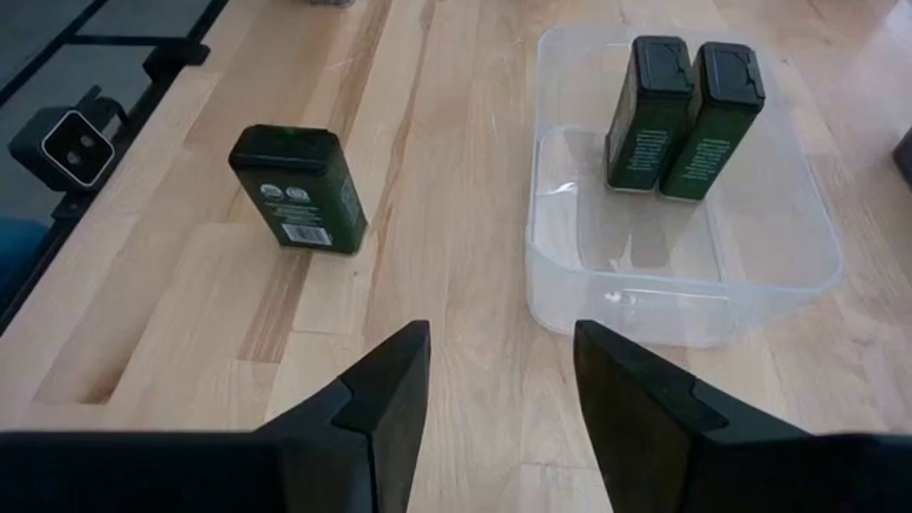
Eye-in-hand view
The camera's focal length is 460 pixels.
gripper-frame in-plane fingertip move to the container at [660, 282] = 8.0 cm to the right / 2.7 cm down
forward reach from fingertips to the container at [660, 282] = 9.2 cm
